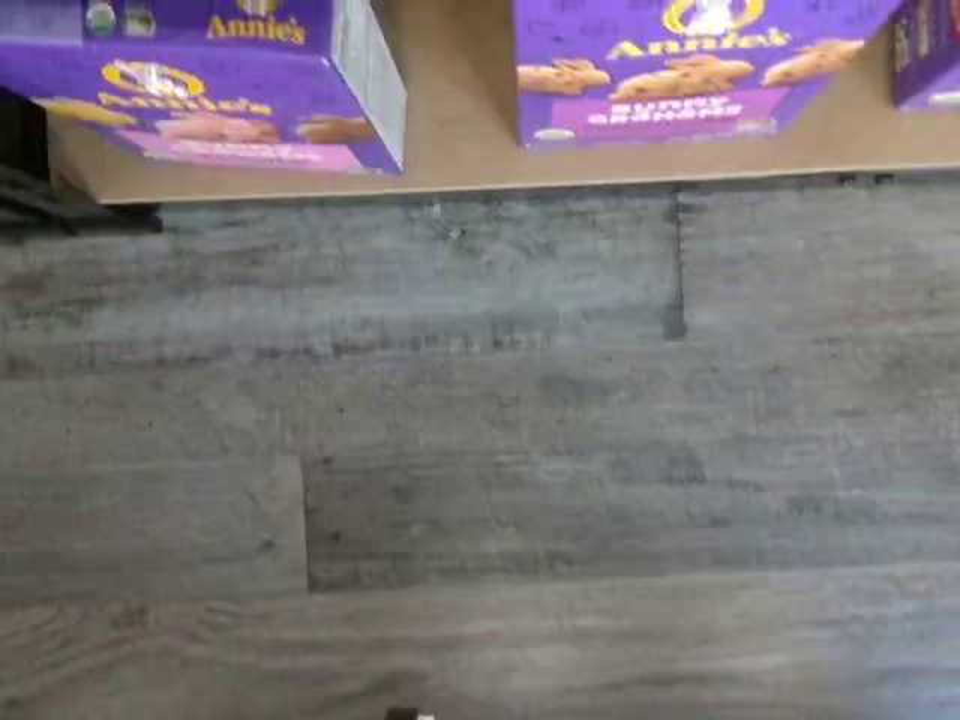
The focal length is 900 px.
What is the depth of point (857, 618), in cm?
54.5
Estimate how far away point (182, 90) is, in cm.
33.3
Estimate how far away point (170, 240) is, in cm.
56.9
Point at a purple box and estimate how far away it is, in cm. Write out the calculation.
Location: (611, 71)
Edge pixels: (518, 73), (834, 73)
Size in the image = 834 - 518 = 316 px
True size ~ 13.7 cm
Distance = focal length * true size / size in the image = 900 * 13.7 / 316 = 39.0 cm
